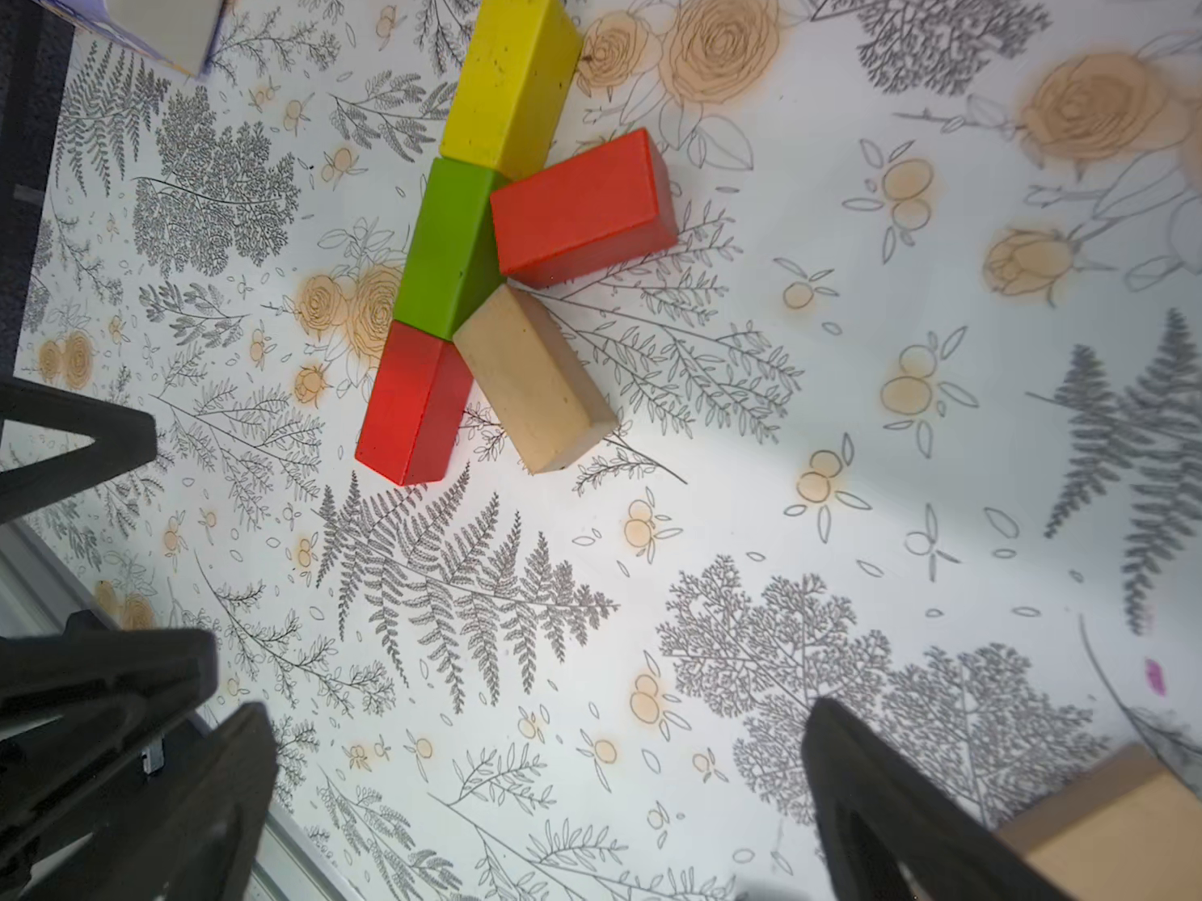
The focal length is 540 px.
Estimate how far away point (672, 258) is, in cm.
20.0
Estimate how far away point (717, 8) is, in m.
0.193
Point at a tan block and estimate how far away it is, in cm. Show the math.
Pixel: (553, 410)
Edge pixels: (491, 405), (573, 351)
Size in the image = √((573 − 491)² + (405 − 351)²) = 98 px
Physical size ≈ 3.5 cm
Distance = focal length × physical size ÷ size in the image = 540 × 3.5 ÷ 98 = 19.3 cm
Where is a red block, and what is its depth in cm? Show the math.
Pixel: (423, 381)
Edge pixels: (395, 483), (435, 337)
Size in the image = √((435 − 395)² + (483 − 337)²) = 151 px
Physical size ≈ 5.7 cm
Distance = focal length × physical size ÷ size in the image = 540 × 5.7 ÷ 151 = 20.4 cm
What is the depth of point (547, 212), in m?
0.190
